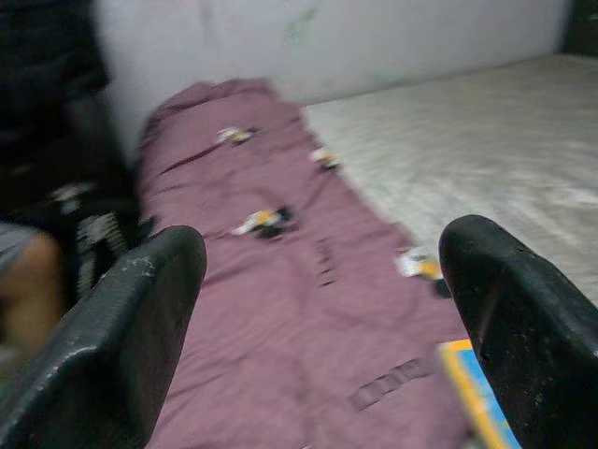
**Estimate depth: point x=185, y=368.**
around 19.8 inches

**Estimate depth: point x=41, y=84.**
around 33.4 inches

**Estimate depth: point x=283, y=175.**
around 35.3 inches

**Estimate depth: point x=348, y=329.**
around 20.0 inches

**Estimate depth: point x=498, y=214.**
around 28.8 inches

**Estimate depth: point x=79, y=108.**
around 36.6 inches

